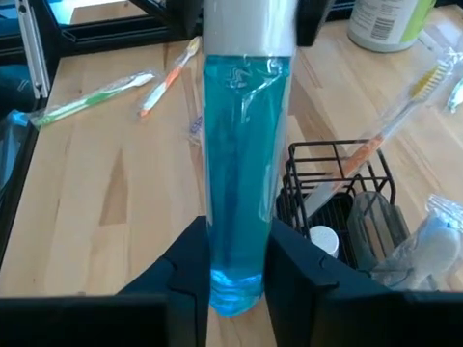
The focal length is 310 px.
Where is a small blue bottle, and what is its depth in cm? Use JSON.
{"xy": [247, 58], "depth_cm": 6.6}
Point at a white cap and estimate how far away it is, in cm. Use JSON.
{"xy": [324, 239], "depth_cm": 21.2}
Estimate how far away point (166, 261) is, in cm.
7.1
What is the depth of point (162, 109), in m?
0.450
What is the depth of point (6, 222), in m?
0.356
